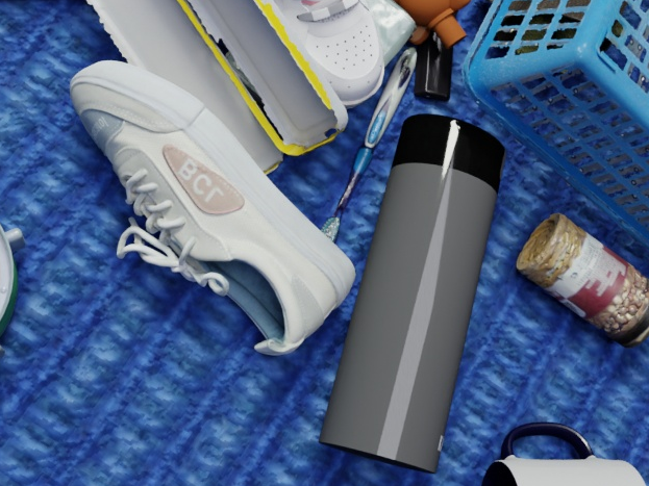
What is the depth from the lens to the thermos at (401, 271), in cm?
68.4
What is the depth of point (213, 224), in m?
0.602
